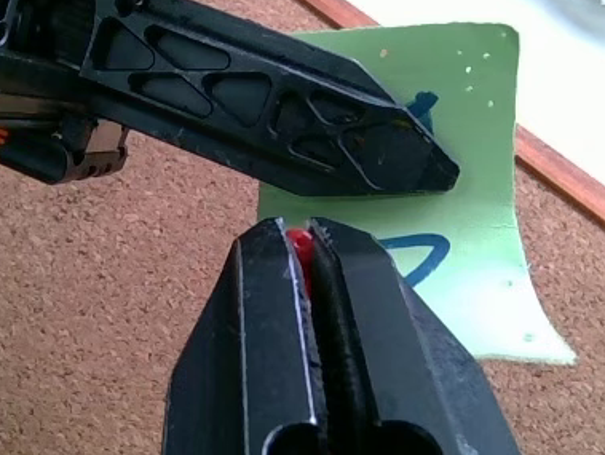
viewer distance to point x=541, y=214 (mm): 248
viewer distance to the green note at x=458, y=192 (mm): 126
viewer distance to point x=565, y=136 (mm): 284
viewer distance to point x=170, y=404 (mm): 64
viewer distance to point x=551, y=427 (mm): 197
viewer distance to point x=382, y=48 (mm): 129
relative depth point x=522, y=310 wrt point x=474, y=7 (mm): -213
